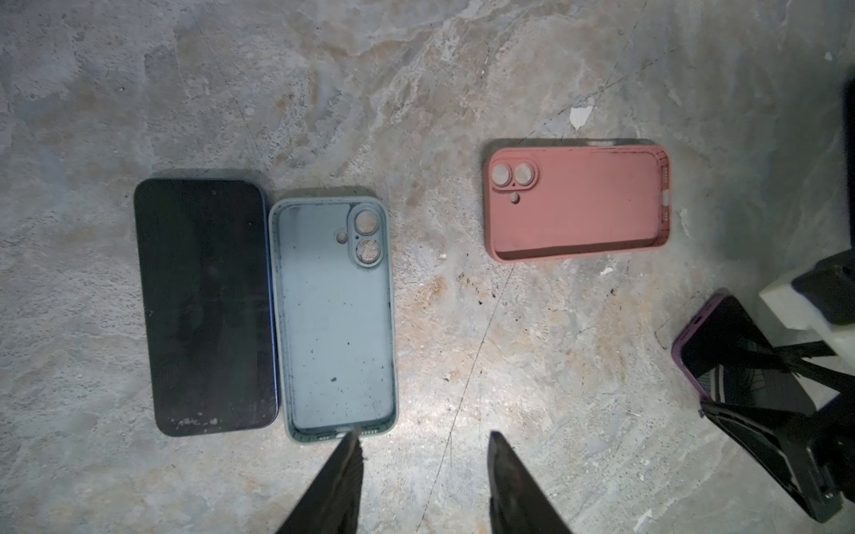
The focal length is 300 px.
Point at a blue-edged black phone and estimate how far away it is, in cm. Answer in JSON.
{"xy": [206, 305], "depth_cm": 18.2}
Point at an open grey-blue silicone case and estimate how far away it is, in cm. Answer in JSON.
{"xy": [335, 324], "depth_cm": 20.2}
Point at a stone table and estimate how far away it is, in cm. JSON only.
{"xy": [462, 69], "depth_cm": 20.8}
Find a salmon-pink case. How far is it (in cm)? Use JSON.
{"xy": [573, 204], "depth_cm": 22.7}
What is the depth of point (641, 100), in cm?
23.2
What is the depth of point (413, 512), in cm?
22.1
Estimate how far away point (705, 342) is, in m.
0.248
